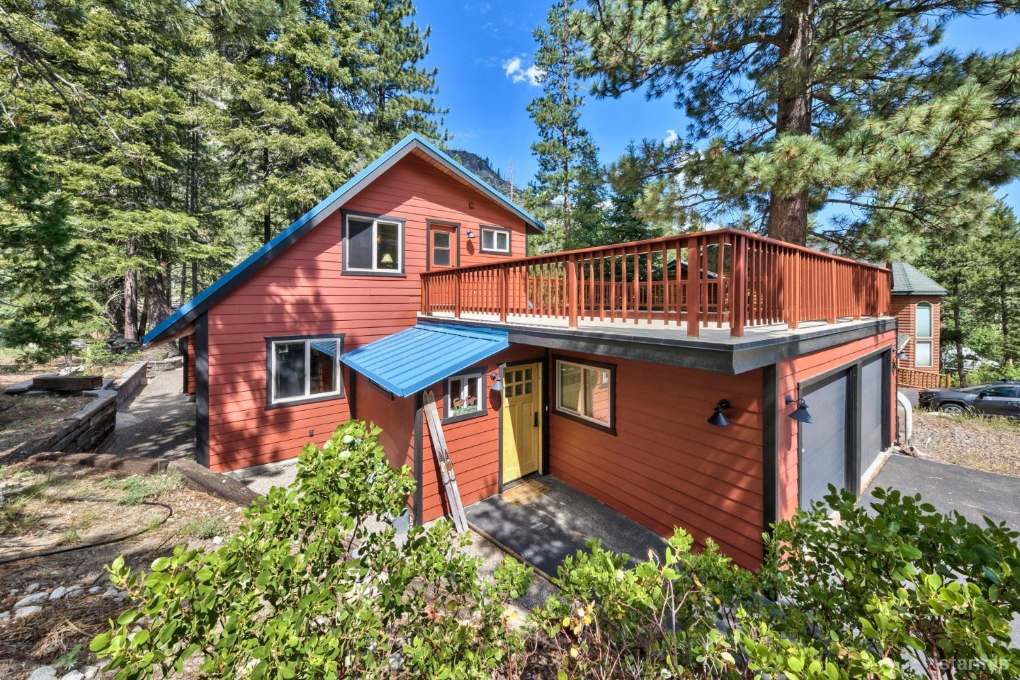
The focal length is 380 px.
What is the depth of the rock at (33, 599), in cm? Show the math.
Edge pixels: (13, 605), (48, 596)
True size ≈ 27.6 cm
Apparent size = √((48 − 13)² + (605 − 596)²) = 36 px
Depth = focal length × true size / apparent size = 380 × 27.6 / 36 = 291.3 cm
